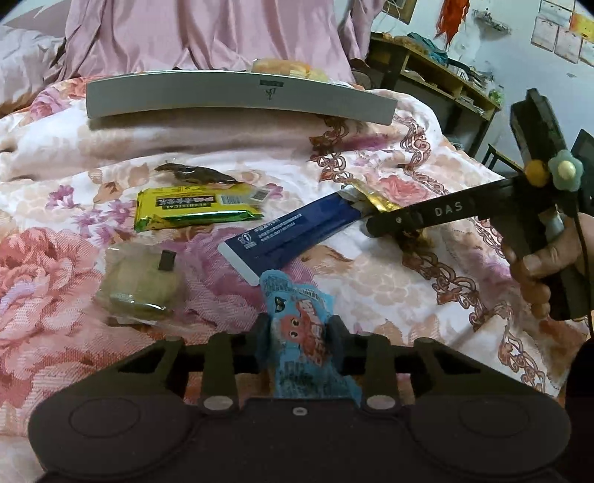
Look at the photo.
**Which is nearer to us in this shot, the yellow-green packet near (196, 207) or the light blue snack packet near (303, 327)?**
light blue snack packet

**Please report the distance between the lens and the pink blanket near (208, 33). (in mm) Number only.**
629

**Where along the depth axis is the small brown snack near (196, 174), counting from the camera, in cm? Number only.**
24.9

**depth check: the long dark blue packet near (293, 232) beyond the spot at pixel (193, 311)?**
Yes

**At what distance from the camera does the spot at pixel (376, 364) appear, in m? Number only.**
0.078

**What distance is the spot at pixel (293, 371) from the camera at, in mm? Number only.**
118

